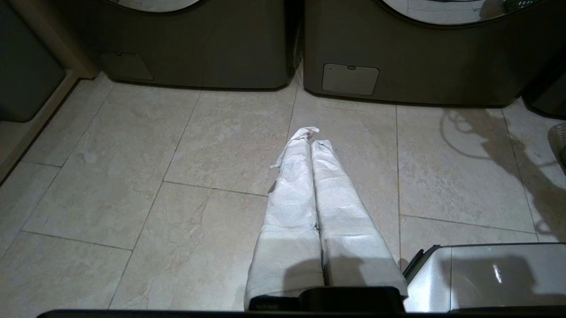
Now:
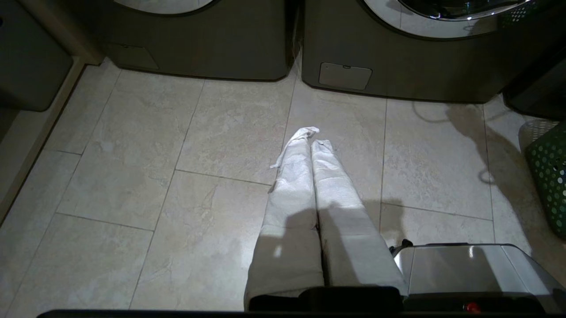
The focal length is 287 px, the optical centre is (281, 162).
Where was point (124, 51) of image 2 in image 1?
[118, 60]
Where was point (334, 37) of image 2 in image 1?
[338, 31]
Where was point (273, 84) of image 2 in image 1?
[273, 93]
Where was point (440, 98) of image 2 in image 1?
[455, 102]
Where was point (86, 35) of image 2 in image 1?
[80, 45]
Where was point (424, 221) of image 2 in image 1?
[452, 234]
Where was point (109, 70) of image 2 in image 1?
[103, 83]
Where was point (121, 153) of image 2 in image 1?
[105, 165]
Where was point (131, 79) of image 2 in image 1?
[125, 92]
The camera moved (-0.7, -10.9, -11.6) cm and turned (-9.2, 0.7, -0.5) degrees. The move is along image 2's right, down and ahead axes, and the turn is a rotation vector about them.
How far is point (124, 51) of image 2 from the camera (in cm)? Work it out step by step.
In image 1: (118, 60)
Lens distortion: small
Corrected for the turn = (118, 60) rotated by (9.2, -0.7, 0.5) degrees = (102, 2)
Shift in y = 2 - 51 = -49 px
Pixels from centre = 2 - 162 = -160 px
Depth = (focal length * move down - pixels from centre * move ahead) / shift = (287 * (-10.9) - (-160) * (-11.6)) / (-49) = (-3128.3 - 1856) / (-49) = -4984.3 / (-49) = 101.7 cm
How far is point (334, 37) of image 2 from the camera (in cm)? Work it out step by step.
In image 1: (338, 31)
Lens distortion: small
Corrected for the turn = (338, 31) rotated by (9.2, -0.7, 0.5) degrees = (341, -29)
Shift in y = -29 - 37 = -66 px
Pixels from centre = -29 - 162 = -191 px
Depth = (focal length * move down - pixels from centre * move ahead) / shift = (287 * (-10.9) - (-191) * (-11.6)) / (-66) = (-3128.3 - 2215.6) / (-66) = -5343.9 / (-66) = 81.0 cm
